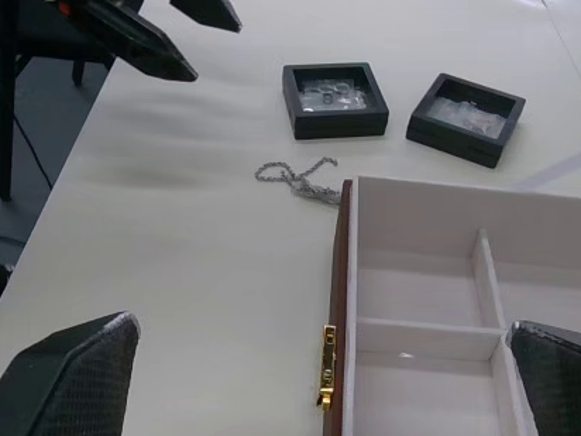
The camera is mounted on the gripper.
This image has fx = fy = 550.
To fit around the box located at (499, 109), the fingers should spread 6.8 cm.
